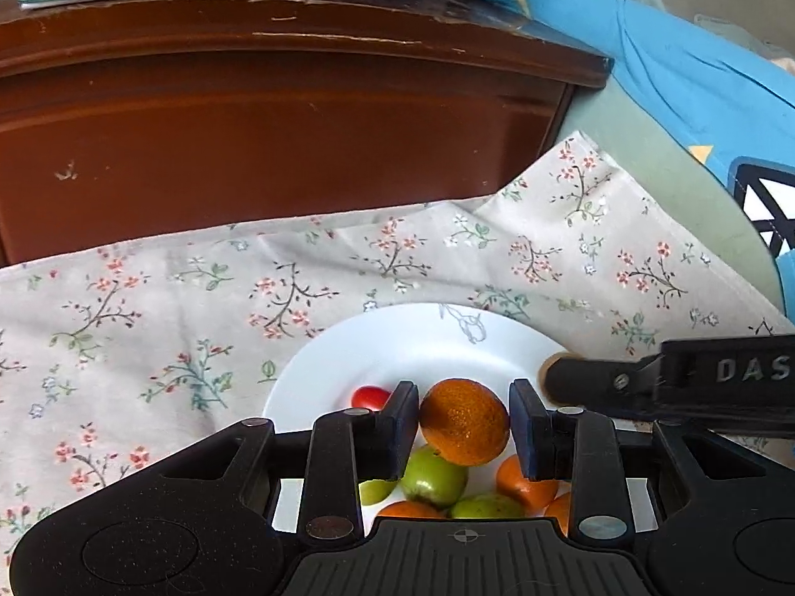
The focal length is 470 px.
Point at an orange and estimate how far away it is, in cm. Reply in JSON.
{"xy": [464, 421], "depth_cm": 14.5}
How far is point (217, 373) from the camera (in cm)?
21.6
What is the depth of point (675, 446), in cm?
8.2
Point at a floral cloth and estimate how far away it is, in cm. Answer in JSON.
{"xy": [103, 359], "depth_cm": 19.1}
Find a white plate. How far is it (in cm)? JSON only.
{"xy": [426, 345], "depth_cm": 26.7}
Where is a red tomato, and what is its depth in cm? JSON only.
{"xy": [360, 395], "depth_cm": 21.5}
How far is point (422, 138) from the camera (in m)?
0.325
